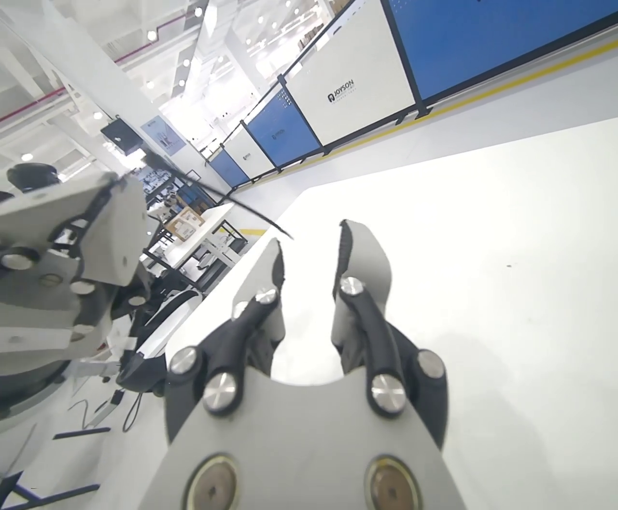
**Question:** point x=307, y=99 further than 400 cm from cam
a: No b: Yes
**Answer:** a

**Question:** If you measured from the camera, would point x=126, y=114 or point x=226, y=50 be closer?
a: point x=226, y=50 b: point x=126, y=114
**Answer:** b

**Question:** please estimate depth for point x=375, y=253
a: 10 cm b: 14 cm
**Answer:** a

**Question:** What's the z-distance of point x=171, y=96 from the camera?
a: 249 cm b: 134 cm c: 854 cm d: 461 cm
**Answer:** d

